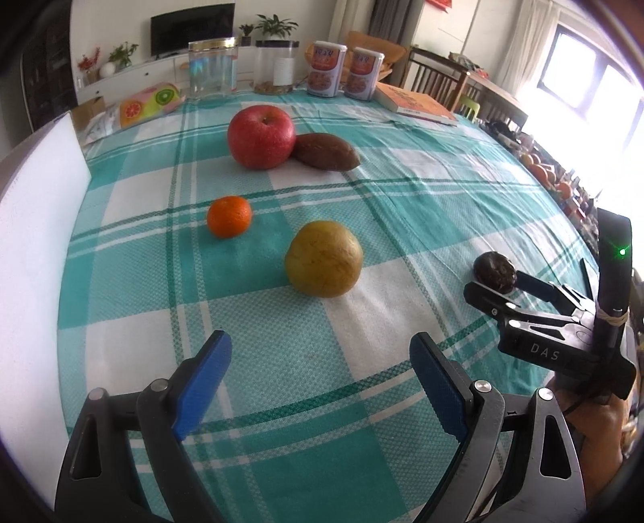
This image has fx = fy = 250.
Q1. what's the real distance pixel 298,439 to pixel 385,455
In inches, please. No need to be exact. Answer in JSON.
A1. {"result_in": 2}

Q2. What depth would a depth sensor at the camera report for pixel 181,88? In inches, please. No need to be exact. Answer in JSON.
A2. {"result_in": 12}

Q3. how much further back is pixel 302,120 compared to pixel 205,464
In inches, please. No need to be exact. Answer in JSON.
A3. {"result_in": 9}

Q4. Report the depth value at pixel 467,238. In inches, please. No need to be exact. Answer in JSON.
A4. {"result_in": 9}

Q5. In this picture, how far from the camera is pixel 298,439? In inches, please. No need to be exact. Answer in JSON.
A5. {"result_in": 4}

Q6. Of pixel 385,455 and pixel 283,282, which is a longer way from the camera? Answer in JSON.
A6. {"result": "pixel 283,282"}

